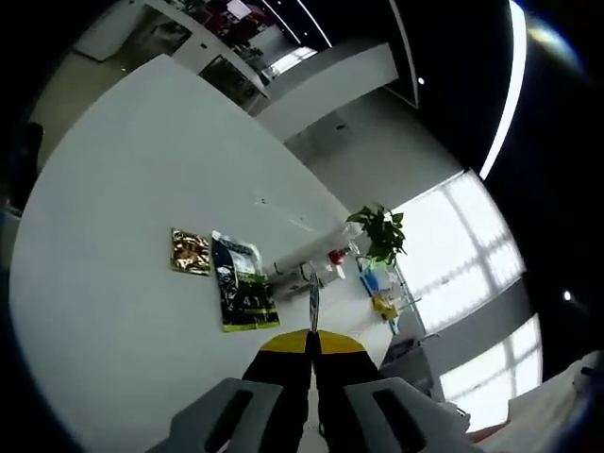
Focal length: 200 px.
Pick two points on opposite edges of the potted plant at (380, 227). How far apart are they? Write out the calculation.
True size ≈ 33.3 cm
Opposite edges: (369, 207), (396, 254)
Size in the image = √((396 - 369)² + (254 - 207)²) = 54 px
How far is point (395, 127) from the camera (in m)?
2.584
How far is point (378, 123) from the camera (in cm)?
270.4
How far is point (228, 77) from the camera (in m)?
2.464
